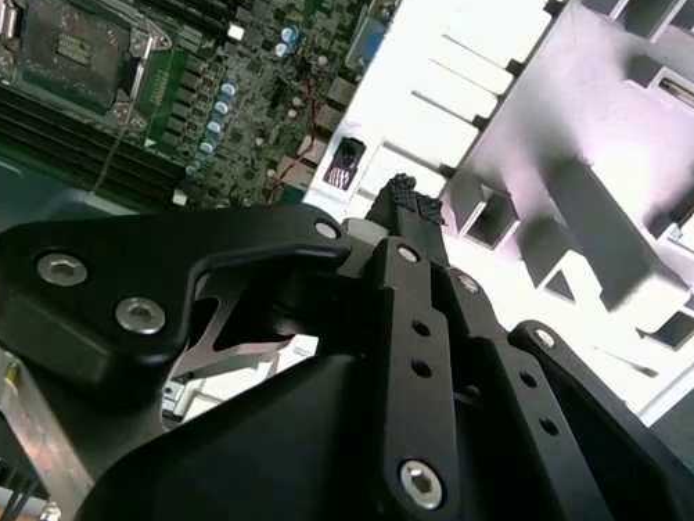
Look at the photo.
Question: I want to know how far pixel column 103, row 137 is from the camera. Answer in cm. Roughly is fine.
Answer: 35

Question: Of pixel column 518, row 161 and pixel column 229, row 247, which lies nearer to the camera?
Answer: pixel column 229, row 247

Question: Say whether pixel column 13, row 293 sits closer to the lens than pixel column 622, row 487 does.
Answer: yes

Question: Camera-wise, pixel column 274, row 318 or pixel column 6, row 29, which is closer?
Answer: pixel column 274, row 318

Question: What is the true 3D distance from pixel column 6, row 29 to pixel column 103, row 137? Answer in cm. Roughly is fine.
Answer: 8

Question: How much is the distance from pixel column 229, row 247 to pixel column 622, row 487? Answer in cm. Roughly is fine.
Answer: 8

